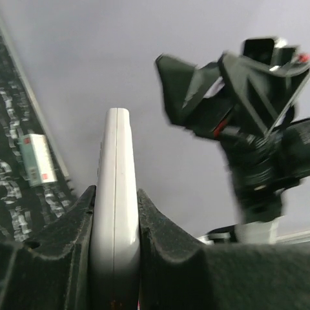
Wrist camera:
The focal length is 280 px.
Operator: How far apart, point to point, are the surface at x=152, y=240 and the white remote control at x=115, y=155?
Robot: ~5.6 centimeters
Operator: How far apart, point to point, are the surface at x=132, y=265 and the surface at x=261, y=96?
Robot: ~21.0 centimeters
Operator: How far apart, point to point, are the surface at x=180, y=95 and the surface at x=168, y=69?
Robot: ~3.3 centimeters
